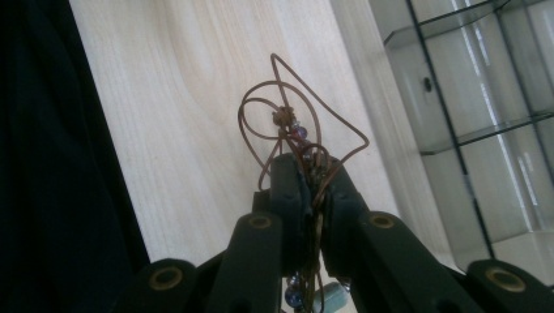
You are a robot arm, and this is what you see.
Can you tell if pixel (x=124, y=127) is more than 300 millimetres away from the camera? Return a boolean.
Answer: false
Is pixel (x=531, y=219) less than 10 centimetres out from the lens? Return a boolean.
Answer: false
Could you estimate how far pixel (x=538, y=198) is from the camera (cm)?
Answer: 15.2 centimetres
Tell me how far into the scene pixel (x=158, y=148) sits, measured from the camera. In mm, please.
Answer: 160 millimetres
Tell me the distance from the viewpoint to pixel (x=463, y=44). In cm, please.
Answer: 15.4 centimetres
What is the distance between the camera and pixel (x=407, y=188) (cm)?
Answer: 15.5 centimetres
